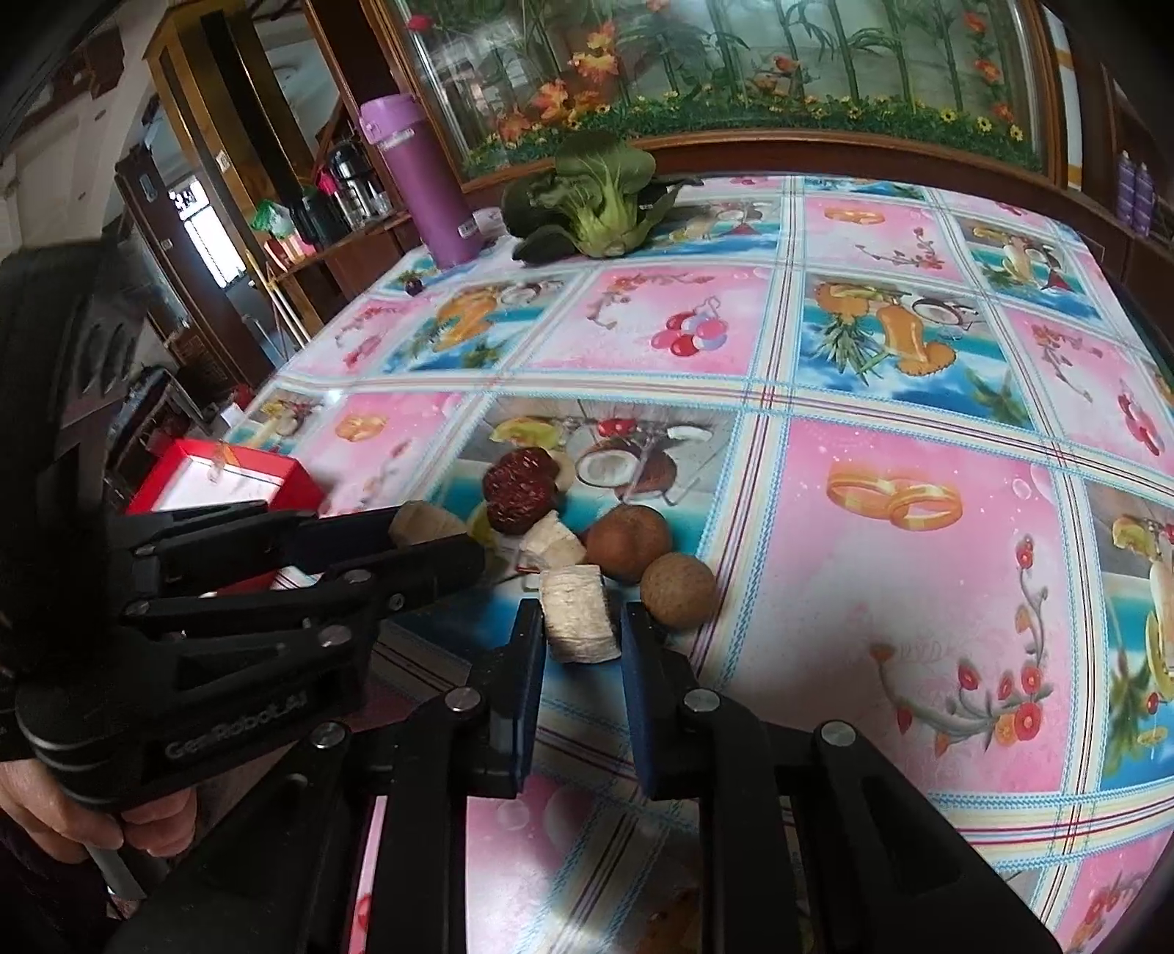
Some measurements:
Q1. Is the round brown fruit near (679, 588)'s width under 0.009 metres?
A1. No.

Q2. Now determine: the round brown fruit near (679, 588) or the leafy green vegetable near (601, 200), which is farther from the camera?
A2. leafy green vegetable

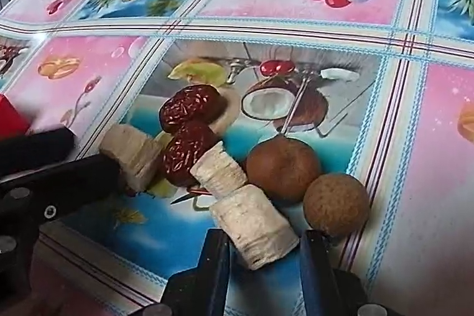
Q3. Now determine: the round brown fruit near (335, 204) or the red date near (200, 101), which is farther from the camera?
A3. red date

